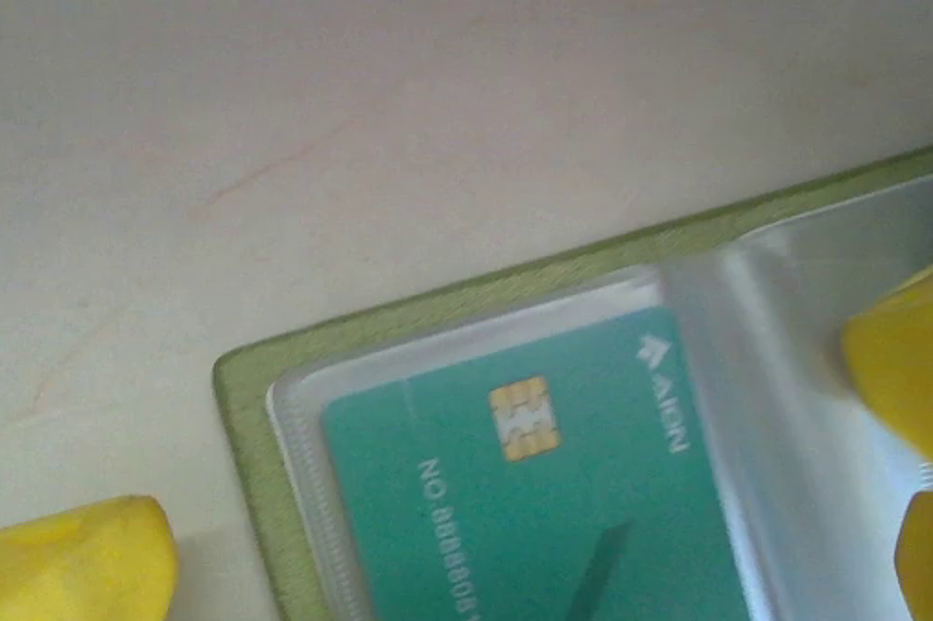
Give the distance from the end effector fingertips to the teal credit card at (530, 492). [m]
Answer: roughly 0.013 m
